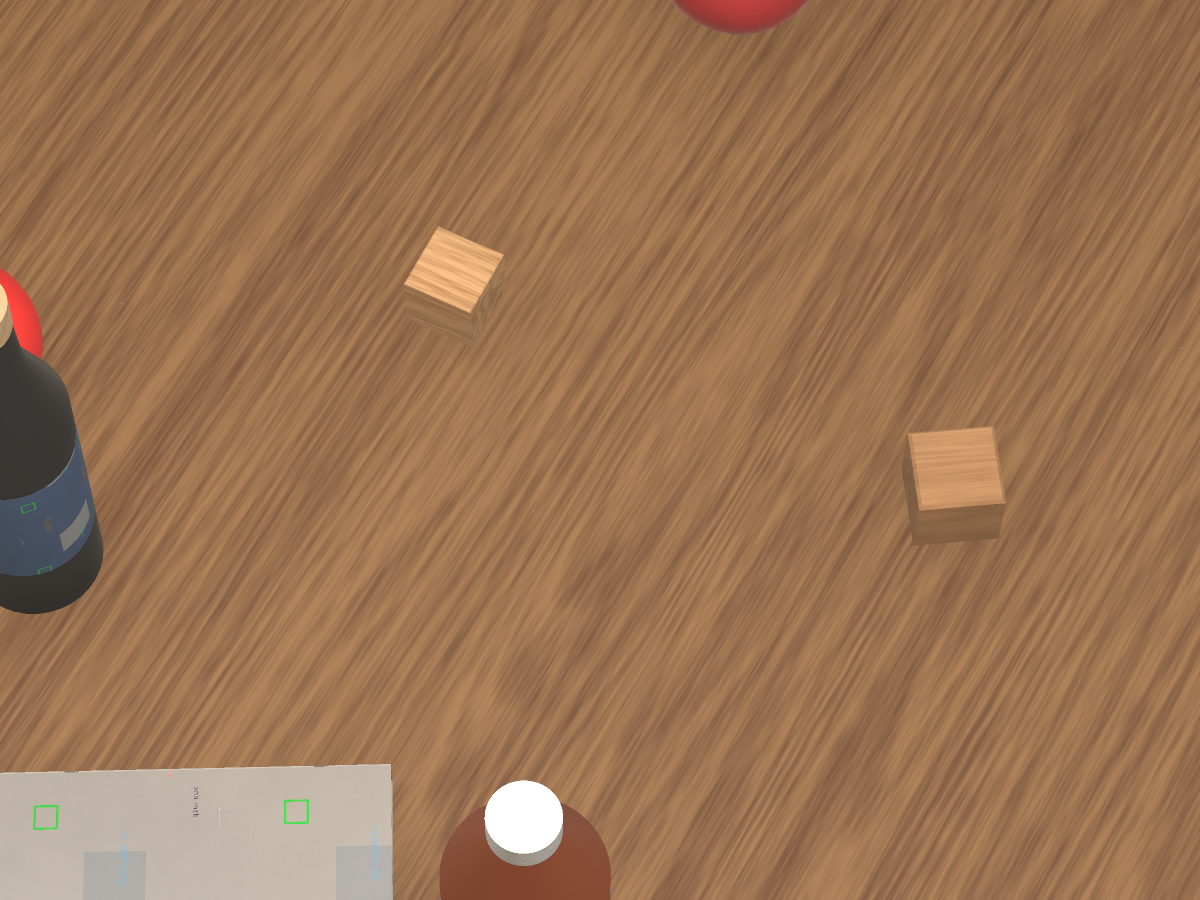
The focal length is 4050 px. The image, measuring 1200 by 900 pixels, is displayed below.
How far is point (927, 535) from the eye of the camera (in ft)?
5.972

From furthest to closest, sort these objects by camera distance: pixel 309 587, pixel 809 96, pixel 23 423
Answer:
pixel 809 96 → pixel 309 587 → pixel 23 423

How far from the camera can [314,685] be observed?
5.895 feet

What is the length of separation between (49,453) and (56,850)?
0.178 metres

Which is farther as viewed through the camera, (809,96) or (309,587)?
(809,96)

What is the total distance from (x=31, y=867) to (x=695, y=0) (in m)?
0.515

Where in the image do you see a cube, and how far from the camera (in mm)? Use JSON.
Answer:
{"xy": [454, 286], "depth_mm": 1850}

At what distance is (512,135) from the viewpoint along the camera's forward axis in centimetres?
192.6

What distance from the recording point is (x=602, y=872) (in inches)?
62.94

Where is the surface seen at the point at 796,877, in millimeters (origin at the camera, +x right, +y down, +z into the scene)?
(85, 185, 1757)

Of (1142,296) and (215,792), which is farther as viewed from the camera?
(1142,296)

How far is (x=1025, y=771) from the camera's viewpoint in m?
1.781

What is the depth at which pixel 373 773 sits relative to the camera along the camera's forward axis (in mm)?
1761

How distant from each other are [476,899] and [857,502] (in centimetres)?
34.2

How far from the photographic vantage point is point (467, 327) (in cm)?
185.8

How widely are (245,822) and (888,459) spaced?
13.38 inches

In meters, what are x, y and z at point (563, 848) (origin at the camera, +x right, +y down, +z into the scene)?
(-0.014, 0.155, 1.572)

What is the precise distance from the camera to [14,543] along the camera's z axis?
1746 millimetres
